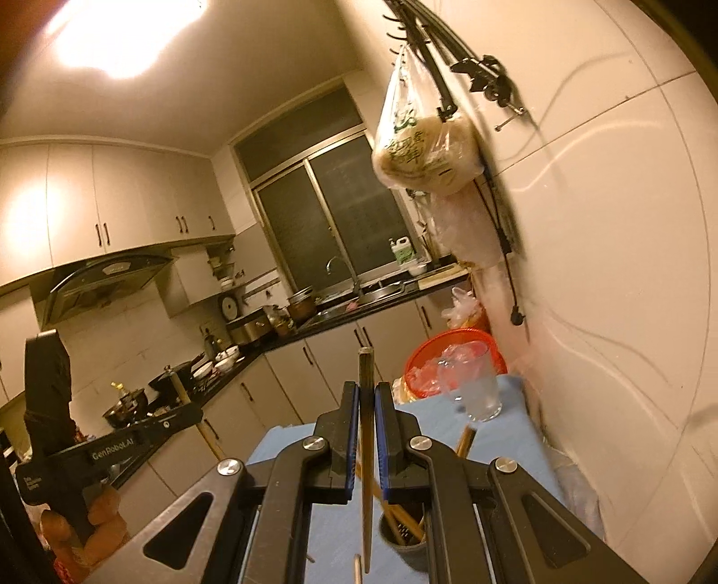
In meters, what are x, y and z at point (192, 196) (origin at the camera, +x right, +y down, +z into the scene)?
(-1.324, -0.941, 1.701)

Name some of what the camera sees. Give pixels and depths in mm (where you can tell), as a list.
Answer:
- chopstick (366,372): 116 mm
- clear glass (479,387)

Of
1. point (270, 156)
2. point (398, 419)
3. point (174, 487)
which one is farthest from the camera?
point (270, 156)

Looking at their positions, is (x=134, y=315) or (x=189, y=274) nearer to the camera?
(x=134, y=315)

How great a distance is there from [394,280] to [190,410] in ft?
6.21

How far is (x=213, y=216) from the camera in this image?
1915 millimetres

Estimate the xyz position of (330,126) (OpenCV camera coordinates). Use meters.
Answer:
(-0.270, -1.558, 1.853)

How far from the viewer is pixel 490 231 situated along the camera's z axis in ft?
1.97

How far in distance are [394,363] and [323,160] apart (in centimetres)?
165.4

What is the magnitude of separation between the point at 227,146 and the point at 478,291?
2.38m

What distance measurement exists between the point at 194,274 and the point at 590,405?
213.3 cm

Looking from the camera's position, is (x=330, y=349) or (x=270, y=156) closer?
(x=330, y=349)

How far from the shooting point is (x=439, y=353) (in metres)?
1.03

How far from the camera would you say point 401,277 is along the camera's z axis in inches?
78.35

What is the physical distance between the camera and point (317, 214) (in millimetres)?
2108

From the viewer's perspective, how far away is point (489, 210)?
1.890ft

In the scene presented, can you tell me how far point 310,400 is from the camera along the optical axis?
1.88 meters

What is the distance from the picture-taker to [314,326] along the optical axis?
173.7 centimetres
